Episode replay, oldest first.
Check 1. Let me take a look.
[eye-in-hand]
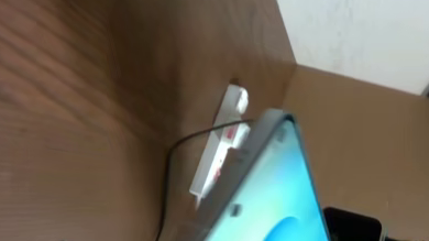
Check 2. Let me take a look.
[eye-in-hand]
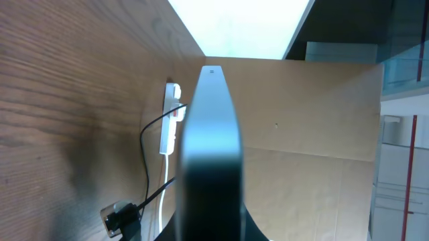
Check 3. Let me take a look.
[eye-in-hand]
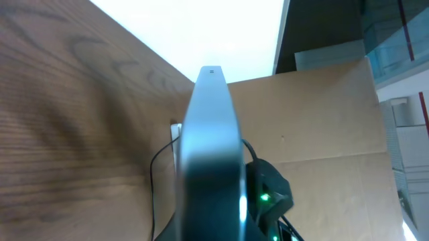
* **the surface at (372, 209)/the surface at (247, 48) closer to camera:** the surface at (247, 48)
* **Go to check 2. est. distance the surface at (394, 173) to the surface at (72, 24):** 375.3 cm
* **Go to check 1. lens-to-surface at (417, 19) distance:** 62.2 cm
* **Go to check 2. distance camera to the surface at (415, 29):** 264.6 cm
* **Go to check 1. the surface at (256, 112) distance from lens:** 88.1 cm
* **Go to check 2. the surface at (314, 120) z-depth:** 96.3 cm
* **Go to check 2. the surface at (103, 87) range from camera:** 36.8 cm
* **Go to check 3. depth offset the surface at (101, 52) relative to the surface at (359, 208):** -50.7 cm
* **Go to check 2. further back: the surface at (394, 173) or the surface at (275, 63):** the surface at (394, 173)
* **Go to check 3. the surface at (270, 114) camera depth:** 104.3 cm
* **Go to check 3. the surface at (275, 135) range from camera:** 103.1 cm
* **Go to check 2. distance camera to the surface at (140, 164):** 53.1 cm
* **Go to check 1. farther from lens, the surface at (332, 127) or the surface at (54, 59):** the surface at (332, 127)
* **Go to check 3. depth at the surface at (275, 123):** 103.5 cm
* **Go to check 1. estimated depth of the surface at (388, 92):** 96.6 cm
